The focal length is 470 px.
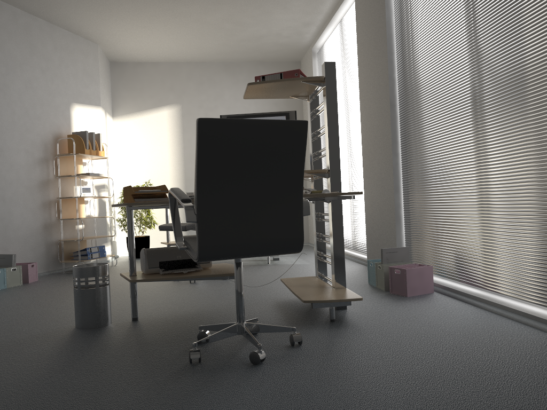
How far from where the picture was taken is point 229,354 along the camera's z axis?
2.19m

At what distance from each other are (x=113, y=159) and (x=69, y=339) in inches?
198

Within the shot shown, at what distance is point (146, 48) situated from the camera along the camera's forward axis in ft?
22.2

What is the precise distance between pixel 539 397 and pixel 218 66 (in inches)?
269

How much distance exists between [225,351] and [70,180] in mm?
4423

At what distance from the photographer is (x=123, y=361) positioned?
7.11ft

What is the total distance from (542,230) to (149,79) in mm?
6304

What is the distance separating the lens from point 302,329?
2573 mm

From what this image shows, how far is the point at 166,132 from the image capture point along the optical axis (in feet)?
24.3

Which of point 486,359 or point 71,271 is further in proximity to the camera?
point 71,271

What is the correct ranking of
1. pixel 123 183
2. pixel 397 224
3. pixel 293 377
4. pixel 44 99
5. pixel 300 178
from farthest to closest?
pixel 123 183 → pixel 44 99 → pixel 397 224 → pixel 300 178 → pixel 293 377

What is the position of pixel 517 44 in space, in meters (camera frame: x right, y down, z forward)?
(1.32, -0.87, 2.56)

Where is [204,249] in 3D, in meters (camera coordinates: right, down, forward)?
(-0.29, 0.18, 1.98)

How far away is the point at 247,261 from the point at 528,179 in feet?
12.3

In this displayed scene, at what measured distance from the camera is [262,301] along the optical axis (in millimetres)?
3344

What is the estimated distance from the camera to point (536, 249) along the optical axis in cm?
249

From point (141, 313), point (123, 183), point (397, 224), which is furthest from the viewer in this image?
point (123, 183)

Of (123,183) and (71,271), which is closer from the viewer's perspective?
(71,271)

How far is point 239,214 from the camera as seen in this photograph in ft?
6.66

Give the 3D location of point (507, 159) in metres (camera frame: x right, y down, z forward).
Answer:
(1.33, -0.26, 2.69)

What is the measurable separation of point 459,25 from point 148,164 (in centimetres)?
532

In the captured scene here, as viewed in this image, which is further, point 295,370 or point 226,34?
point 226,34

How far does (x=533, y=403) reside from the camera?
1.54 m
